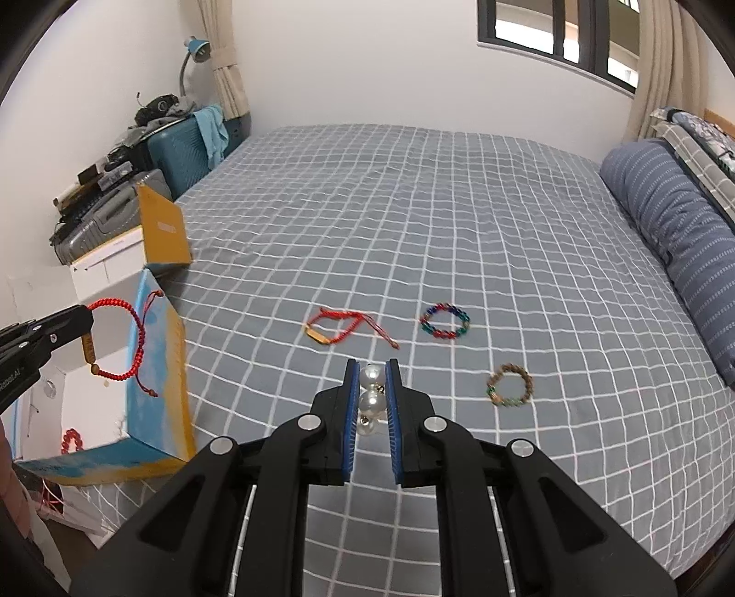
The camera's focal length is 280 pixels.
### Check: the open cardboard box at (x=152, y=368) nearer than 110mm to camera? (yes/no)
no

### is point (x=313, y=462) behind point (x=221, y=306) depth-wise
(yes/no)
no

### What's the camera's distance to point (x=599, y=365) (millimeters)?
300

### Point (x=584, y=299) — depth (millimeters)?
401

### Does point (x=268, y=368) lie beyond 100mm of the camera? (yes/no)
yes

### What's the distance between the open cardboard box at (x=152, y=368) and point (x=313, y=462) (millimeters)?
282

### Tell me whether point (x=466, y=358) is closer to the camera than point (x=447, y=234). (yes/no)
yes

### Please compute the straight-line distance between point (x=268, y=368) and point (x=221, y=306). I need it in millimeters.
152

